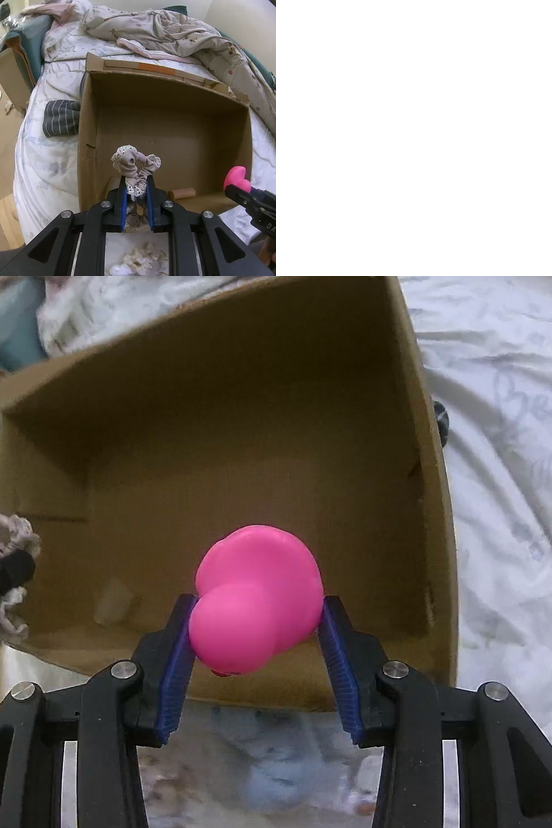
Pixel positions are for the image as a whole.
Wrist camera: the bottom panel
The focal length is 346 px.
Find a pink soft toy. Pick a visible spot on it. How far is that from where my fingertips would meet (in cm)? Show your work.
Where the fingertips would meet: pixel (264, 613), depth ≈ 12.9 cm
Pink soft toy: pixel (259, 601), depth ≈ 9.8 cm
Ahead = object depth - fingertip depth = 9.8 - 12.9 = -3.1 cm
Right of the fingertips ≈ -0.2 cm
Down from the fingertips ≈ -1.3 cm
Total distance = √(ahead² + right² + down²) = √((-3.1)² + (-0.2)² + (-1.3)²) = 3.4 cm
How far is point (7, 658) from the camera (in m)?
0.309
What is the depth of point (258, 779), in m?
0.134
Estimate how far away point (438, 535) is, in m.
0.118
